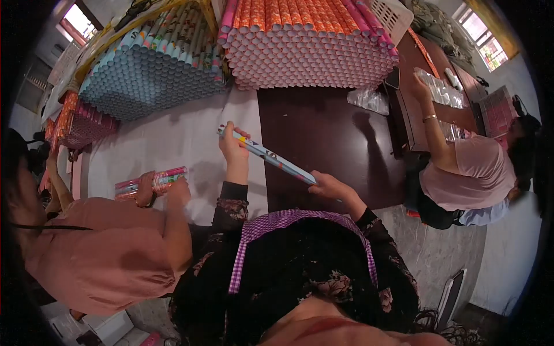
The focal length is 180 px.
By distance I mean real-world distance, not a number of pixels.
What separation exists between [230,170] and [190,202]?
0.990 feet

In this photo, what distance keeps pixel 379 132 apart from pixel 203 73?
29.75 inches

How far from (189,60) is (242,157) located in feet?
1.316

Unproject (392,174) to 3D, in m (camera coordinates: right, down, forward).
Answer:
(0.495, 0.005, 0.644)

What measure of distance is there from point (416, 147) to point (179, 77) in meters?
0.990

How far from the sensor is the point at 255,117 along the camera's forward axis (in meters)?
0.666

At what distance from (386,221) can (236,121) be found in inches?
58.62

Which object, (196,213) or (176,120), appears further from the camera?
(176,120)

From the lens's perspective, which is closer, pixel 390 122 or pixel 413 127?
pixel 413 127

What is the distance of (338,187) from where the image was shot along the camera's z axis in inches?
18.59

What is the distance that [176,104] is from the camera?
674 mm

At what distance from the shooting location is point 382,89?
0.694 metres

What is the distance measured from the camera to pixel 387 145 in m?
0.661

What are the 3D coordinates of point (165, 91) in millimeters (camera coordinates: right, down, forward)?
(-451, -333, 558)

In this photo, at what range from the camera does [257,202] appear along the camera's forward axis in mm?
630

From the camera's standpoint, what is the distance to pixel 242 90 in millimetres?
676

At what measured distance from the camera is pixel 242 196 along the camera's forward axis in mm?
458

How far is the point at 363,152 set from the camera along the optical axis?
2.214 feet

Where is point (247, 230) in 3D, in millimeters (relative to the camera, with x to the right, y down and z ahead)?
(-52, 100, 300)

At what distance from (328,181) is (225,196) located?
0.287 meters
